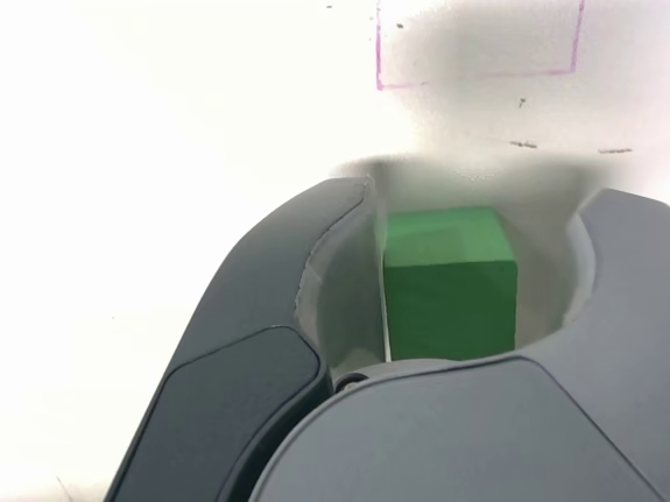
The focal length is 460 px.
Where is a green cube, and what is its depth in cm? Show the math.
Location: (450, 284)
Endpoints: (385, 283), (516, 283)
Apparent span = 516 - 385 = 131 px
Actual span ≈ 3.7 cm
Distance = focal length · actual span / apparent span = 460 · 3.7 / 131 = 13.0 cm
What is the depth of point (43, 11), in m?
0.147
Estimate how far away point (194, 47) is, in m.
0.150
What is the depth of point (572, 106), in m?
0.151
